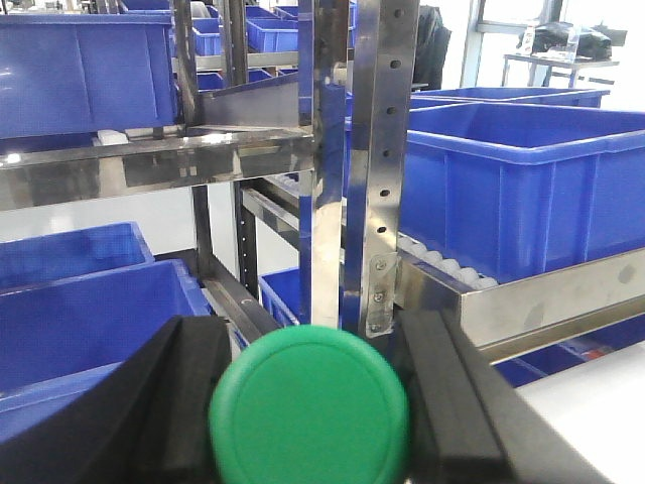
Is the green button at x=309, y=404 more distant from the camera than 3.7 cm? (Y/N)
Y.
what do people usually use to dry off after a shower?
a towel
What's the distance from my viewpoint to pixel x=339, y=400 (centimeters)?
8.9
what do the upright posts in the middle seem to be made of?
shiny metal, probably steel
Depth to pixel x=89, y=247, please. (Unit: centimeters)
114.9
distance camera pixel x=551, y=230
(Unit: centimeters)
55.9
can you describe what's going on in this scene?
it looks like a storage or sorting area with metal racks holding lots of blue bins on different levels. a round green thing with dark parts on either side sits up close at the bottom, and there's a pale surface at the lower right.
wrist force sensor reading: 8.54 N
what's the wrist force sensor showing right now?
8.54 N
